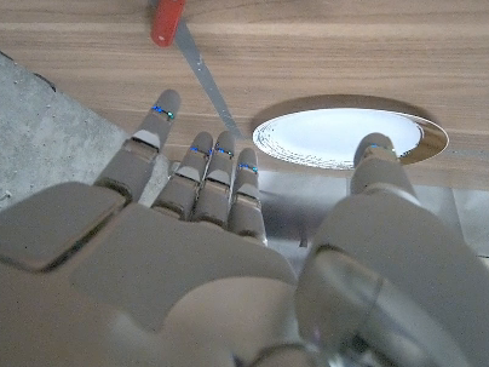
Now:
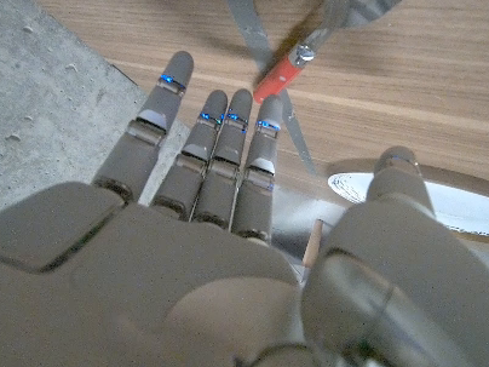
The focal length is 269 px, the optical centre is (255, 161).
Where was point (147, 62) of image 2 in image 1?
[12, 18]
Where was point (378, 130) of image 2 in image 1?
[285, 60]
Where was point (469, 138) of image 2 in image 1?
[360, 49]
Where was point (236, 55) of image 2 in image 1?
out of view
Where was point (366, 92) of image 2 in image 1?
[264, 11]
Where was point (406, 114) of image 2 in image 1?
[304, 32]
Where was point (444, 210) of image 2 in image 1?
[357, 144]
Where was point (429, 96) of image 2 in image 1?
[319, 2]
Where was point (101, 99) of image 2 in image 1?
out of view
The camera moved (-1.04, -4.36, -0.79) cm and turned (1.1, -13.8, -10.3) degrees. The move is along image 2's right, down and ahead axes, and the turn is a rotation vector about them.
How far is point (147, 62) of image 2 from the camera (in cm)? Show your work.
Same point in image 1: (12, 18)
Lens distortion: small, but non-square pixels can throw off triangulation
Estimated depth ≈ 29.1 cm
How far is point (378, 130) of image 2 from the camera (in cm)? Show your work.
Same point in image 1: (285, 60)
Lens distortion: small, but non-square pixels can throw off triangulation
Estimated depth ≈ 24.1 cm
